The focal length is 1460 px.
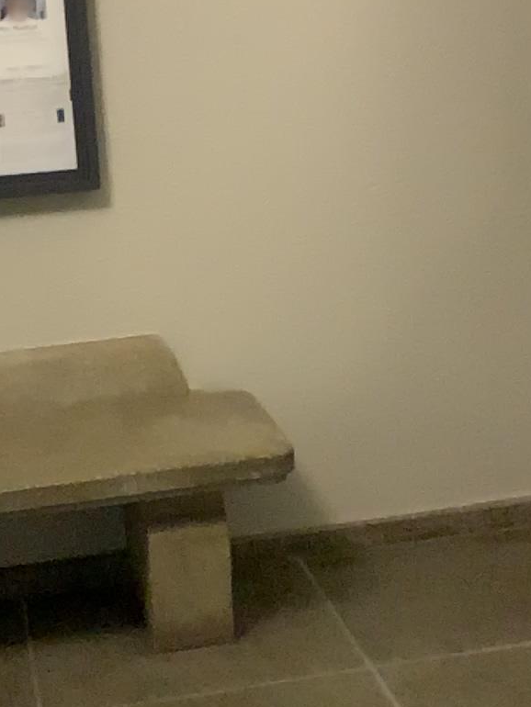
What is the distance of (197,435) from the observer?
3238 mm

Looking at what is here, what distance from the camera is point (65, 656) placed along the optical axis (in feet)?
10.5

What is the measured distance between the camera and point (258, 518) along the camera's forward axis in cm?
369

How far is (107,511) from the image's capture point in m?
3.28

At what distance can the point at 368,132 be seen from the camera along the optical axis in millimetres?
3485

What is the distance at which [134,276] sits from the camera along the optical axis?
345cm

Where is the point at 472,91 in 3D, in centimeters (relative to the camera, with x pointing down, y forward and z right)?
(-63, 352, 50)

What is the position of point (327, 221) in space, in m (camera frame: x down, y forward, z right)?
(-0.32, 3.52, 0.15)

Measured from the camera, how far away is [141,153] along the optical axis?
3.39 metres

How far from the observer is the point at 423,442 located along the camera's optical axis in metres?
3.71

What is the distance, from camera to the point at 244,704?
296cm
